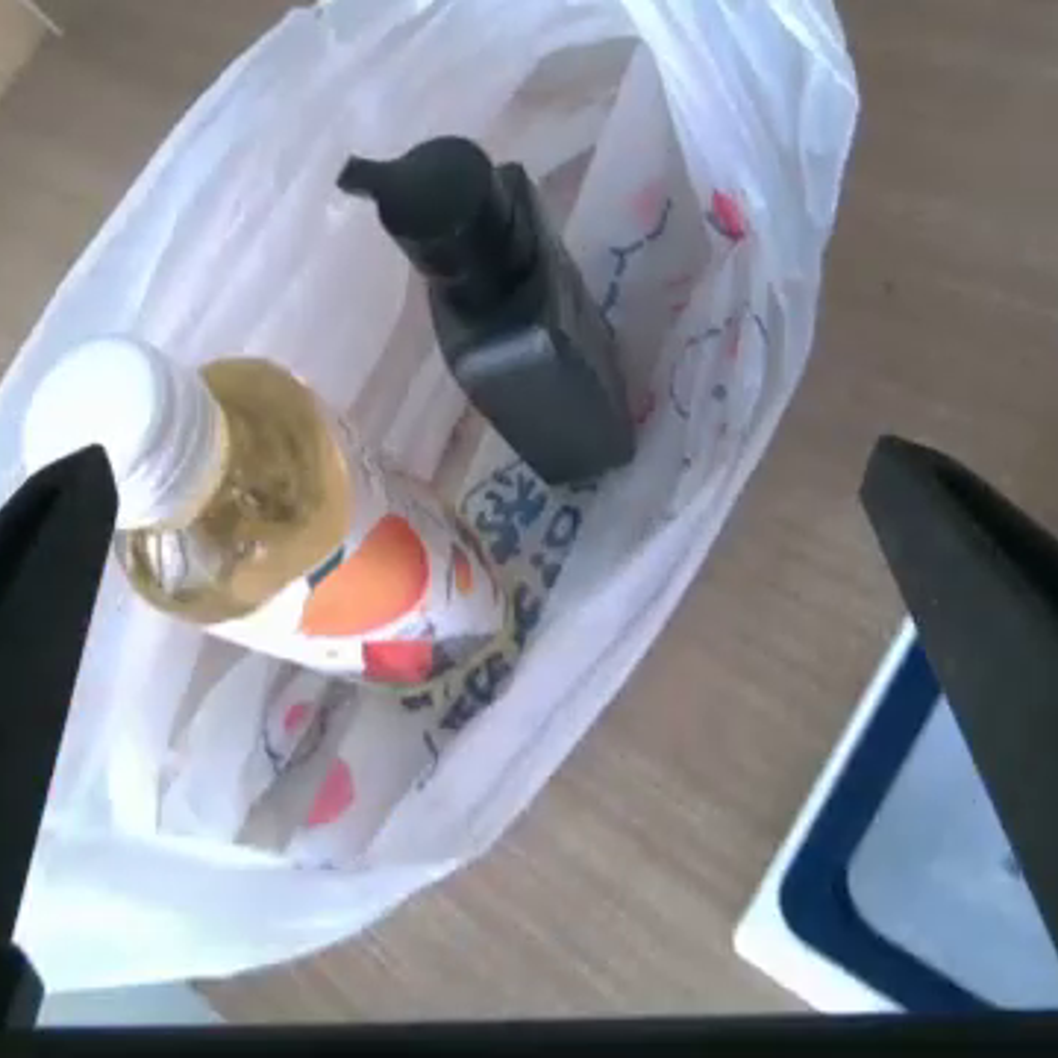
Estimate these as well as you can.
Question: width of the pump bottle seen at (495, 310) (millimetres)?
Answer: roughly 44 mm

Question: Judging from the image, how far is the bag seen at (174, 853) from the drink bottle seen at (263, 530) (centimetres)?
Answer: Around 14.0 cm, point to point.

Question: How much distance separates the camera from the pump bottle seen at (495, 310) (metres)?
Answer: That's 0.263 m.

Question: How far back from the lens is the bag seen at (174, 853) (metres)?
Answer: About 0.304 m.

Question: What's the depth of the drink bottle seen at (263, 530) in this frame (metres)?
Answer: Maybe 0.220 m.

